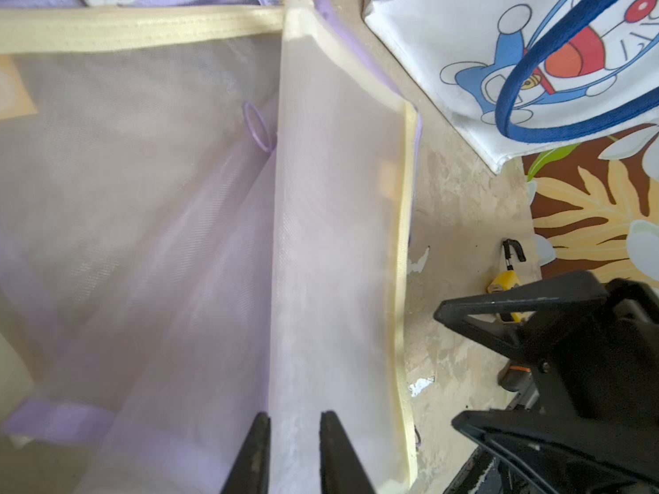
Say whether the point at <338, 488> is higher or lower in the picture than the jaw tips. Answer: lower
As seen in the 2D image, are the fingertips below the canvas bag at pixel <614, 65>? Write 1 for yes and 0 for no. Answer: 1
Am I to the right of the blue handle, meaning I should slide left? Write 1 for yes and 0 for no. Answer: 0
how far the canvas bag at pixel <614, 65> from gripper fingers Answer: 408 millimeters
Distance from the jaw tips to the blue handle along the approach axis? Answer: 245 millimeters
